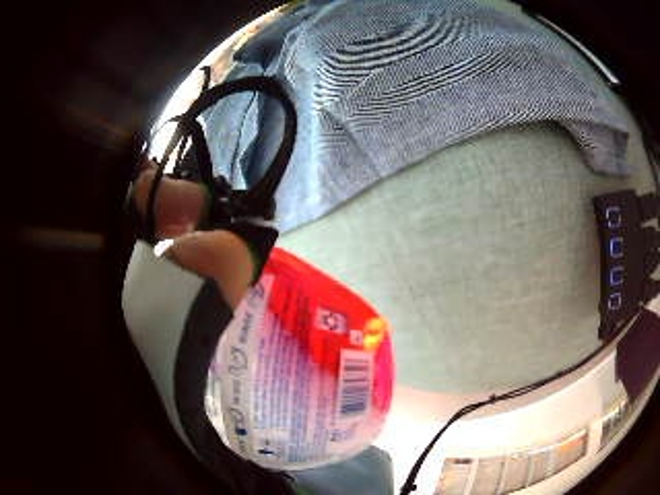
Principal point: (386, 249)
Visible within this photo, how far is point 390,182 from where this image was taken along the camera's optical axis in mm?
101

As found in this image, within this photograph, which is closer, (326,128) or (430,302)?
(326,128)

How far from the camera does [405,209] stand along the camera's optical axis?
0.345ft

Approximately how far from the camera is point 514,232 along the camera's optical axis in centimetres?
8.3

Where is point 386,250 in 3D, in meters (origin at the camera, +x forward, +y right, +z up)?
(0.122, 0.000, -0.001)

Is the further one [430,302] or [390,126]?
[430,302]

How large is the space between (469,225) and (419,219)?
0.102 feet

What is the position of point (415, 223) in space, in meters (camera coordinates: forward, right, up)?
(0.106, 0.018, 0.016)

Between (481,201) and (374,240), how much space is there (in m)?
0.077

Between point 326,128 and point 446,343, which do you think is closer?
point 326,128

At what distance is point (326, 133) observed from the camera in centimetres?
8.0

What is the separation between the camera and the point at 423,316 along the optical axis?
0.439 feet

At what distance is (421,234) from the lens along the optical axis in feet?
0.352

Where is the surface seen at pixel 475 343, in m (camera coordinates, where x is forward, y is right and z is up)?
(0.127, 0.081, -0.087)

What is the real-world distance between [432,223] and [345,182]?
0.062 meters

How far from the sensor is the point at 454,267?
107 mm

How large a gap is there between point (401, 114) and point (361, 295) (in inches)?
5.58

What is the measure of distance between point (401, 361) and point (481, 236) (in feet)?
0.561

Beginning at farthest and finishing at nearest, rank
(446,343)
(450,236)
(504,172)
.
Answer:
(446,343), (450,236), (504,172)

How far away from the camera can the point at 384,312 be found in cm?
14.8

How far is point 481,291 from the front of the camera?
0.106 m

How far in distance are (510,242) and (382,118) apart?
103mm

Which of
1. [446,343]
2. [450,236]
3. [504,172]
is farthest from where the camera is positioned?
[446,343]
